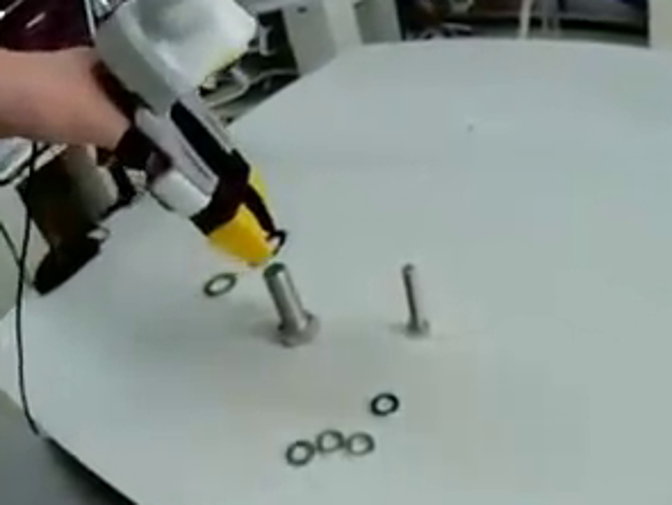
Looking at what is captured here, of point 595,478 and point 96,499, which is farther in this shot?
point 96,499

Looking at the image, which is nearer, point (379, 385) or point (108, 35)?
point (108, 35)

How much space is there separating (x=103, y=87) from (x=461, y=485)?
12.06 inches

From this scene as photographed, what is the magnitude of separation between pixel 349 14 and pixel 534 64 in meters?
3.191

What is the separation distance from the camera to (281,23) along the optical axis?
3682mm

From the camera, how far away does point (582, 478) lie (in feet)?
0.748

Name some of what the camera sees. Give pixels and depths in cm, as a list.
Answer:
- loose washer (219,287): 46.9 cm
- thinner stud (415,296): 33.6 cm
- spare washers (338,435): 29.8 cm
- table (641,335): 29.6 cm
- thick stud (290,303): 36.0 cm

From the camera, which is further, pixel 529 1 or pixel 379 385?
pixel 529 1

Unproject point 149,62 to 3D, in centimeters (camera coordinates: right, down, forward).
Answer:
(-9.5, -10.1, 22.5)

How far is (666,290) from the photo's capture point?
0.323 meters

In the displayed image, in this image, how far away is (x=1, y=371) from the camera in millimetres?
457

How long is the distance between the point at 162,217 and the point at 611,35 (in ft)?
15.555

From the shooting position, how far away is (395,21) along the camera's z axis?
12.670 feet

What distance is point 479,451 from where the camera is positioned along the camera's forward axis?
0.262 meters

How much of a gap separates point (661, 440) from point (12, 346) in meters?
0.654

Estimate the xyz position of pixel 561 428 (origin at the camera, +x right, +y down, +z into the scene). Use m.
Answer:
(0.139, 0.104, 0.259)

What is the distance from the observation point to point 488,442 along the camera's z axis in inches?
10.47

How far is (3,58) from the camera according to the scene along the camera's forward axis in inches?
8.31
